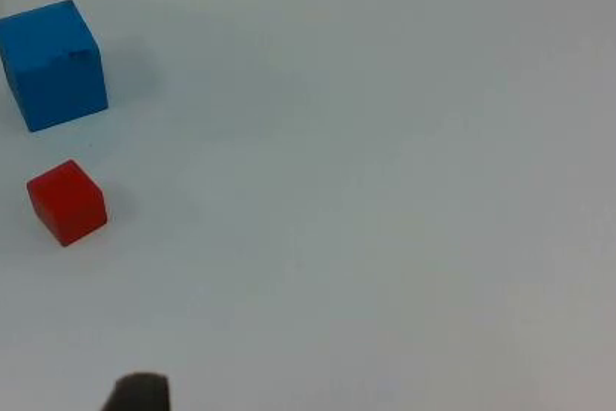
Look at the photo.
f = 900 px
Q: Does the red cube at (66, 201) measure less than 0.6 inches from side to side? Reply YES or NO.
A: NO
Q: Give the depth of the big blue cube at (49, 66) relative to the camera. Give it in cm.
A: 49.8
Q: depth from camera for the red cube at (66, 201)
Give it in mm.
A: 464
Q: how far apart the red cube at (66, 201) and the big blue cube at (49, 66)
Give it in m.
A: 0.083
